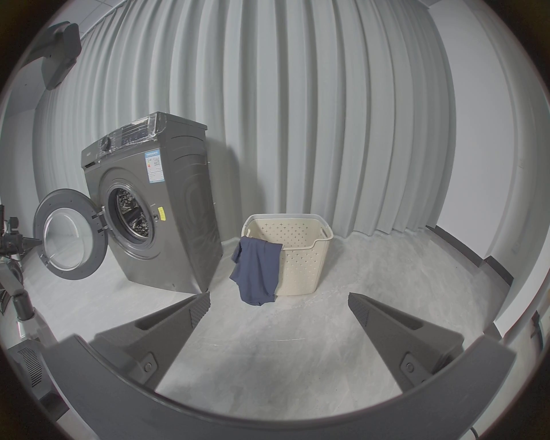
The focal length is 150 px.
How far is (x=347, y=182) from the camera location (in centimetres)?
102.7

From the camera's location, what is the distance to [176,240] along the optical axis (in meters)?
0.535

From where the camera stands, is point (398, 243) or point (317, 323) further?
point (398, 243)

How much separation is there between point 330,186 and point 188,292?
111.2cm

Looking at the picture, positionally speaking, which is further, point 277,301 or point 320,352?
point 277,301

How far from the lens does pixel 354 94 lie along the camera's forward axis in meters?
0.743

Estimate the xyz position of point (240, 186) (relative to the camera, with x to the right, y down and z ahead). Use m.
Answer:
(-0.229, -0.222, 0.954)

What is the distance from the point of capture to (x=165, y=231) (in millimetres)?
517

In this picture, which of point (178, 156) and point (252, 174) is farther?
point (252, 174)

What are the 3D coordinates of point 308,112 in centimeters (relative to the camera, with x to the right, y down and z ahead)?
(20.0, -65.4, 77.8)

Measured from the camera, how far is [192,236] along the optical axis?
613 millimetres

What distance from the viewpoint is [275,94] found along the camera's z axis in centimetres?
72.6

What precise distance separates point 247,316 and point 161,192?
2.088 feet

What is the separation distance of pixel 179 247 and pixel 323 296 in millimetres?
728

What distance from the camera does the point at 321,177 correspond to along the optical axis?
1002mm

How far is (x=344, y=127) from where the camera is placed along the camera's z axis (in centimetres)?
87.0

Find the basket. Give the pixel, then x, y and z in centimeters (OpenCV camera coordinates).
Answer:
[296,252], at (8.3, 13.2, 59.2)

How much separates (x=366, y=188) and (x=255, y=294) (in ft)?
3.576
